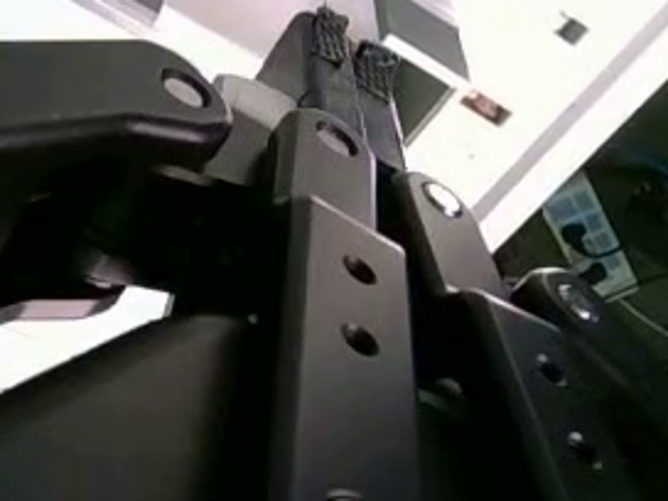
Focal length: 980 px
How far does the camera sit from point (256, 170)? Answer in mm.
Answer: 126 mm, roughly.
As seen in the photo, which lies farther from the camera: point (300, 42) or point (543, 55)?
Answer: The more distant is point (543, 55).
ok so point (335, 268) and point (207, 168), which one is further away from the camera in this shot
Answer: That would be point (207, 168).
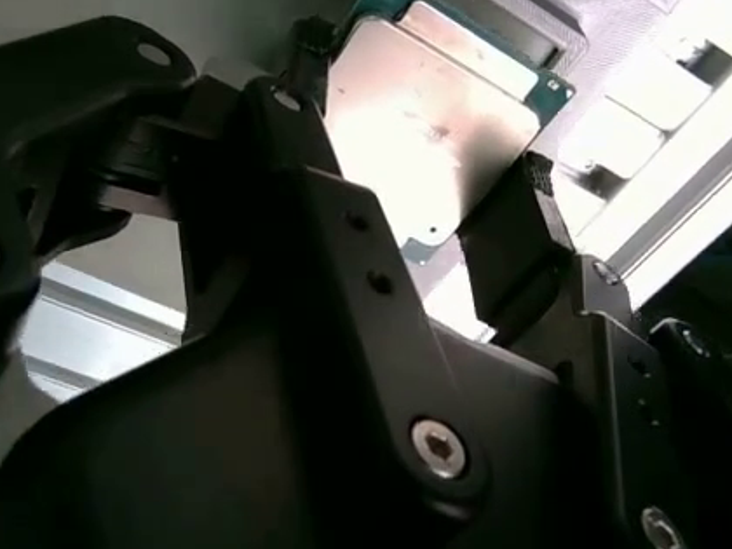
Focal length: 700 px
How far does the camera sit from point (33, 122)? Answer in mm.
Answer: 83 mm, roughly.
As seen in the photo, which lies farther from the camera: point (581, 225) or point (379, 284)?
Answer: The more distant is point (581, 225).
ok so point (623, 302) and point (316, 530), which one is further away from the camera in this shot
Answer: That would be point (623, 302).
